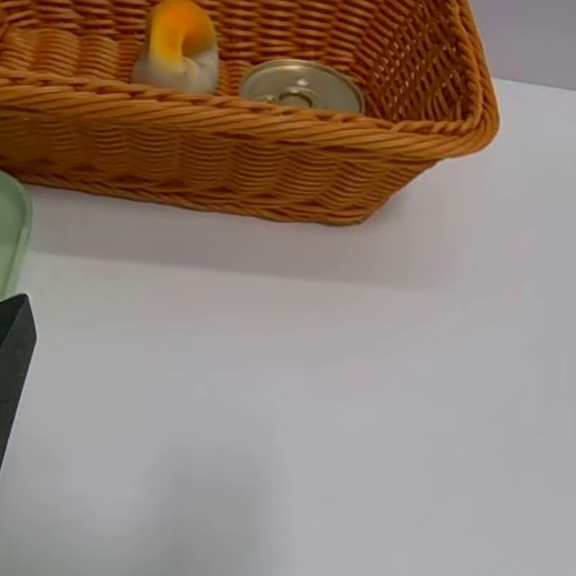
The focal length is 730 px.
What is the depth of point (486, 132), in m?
0.323
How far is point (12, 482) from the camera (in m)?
0.285
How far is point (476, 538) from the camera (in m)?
0.299
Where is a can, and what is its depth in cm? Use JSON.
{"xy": [289, 81], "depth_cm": 38.7}
